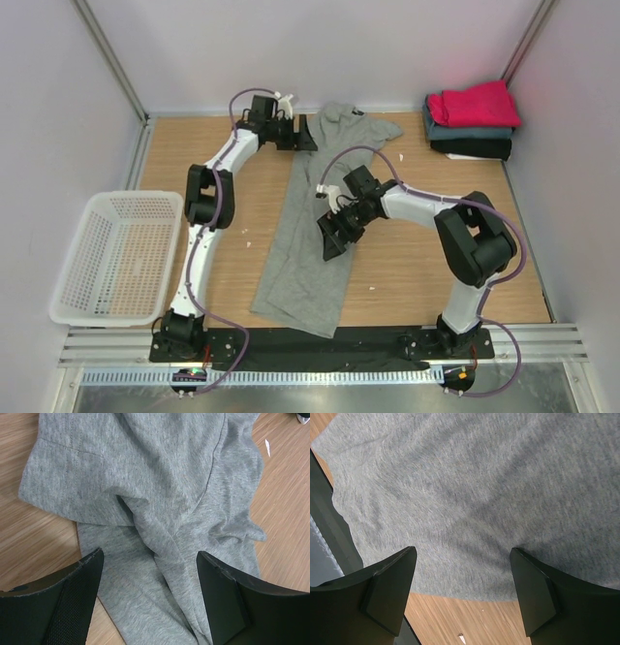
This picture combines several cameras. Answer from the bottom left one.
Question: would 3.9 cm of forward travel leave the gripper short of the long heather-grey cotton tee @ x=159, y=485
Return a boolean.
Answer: true

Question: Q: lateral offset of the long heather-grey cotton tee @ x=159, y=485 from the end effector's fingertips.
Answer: 0.8 cm right.

